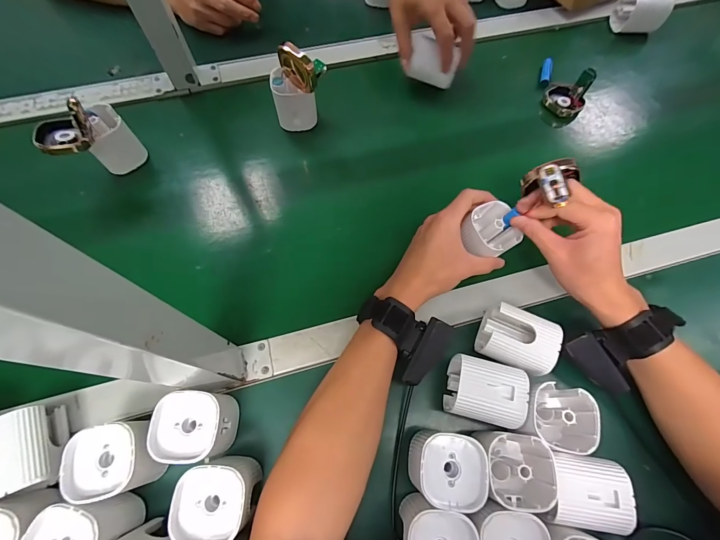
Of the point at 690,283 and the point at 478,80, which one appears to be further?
the point at 478,80

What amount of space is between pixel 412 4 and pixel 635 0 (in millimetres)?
403

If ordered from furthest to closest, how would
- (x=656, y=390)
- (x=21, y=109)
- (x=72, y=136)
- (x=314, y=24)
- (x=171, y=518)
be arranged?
(x=314, y=24)
(x=21, y=109)
(x=72, y=136)
(x=656, y=390)
(x=171, y=518)

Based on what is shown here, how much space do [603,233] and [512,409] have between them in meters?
0.175

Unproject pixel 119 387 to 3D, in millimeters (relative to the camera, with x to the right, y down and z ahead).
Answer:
(-246, 121, 351)

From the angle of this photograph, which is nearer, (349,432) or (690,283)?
(349,432)

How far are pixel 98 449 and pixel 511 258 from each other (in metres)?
0.460

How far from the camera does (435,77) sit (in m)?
0.497

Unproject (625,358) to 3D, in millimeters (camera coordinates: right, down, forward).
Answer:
(255, 86, 330)

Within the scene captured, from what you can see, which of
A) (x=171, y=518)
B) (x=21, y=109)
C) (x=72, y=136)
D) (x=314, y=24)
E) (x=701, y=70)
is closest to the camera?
(x=171, y=518)

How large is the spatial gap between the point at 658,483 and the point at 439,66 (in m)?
0.545

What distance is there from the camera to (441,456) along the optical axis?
28.7 cm

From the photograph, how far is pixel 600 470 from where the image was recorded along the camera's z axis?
0.292m

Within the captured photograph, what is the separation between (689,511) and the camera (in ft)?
1.036

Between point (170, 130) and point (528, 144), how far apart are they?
582mm

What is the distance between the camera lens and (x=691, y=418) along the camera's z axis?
0.989 ft

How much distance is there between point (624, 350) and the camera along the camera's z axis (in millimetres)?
329

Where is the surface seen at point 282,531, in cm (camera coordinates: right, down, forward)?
(-5.6, 18.8, 24.6)

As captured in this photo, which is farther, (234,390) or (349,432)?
(234,390)

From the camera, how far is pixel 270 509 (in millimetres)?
260

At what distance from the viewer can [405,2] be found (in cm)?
46.5

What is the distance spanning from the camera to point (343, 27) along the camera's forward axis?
61.8 cm

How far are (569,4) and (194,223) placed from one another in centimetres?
71.3
